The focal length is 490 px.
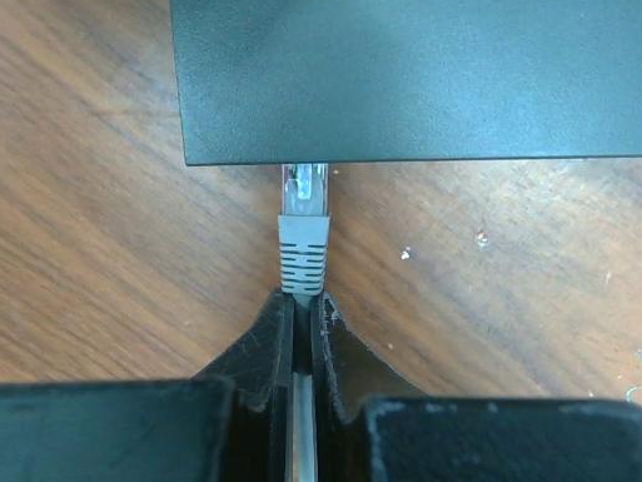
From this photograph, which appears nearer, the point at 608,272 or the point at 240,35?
the point at 240,35

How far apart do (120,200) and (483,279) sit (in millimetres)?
111

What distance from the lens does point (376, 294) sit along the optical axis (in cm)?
15.1

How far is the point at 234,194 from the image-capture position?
144mm

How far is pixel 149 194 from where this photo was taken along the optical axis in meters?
0.145

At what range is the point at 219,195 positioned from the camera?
144 millimetres

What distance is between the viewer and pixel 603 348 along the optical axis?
152 mm

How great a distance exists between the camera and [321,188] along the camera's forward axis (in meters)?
0.125

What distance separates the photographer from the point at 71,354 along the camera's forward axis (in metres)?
0.163

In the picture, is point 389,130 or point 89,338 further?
point 89,338

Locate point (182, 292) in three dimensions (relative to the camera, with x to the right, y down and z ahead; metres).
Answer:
(-0.044, 0.016, 0.154)

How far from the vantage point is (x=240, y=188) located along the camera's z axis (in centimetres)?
14.3

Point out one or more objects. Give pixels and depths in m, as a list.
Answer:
- plug (304, 213): 0.126 m

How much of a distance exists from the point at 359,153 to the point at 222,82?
35 mm

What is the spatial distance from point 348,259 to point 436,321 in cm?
3.3

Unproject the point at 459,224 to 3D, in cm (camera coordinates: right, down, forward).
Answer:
(4.0, -0.5, 14.3)

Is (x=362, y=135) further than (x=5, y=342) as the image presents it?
No
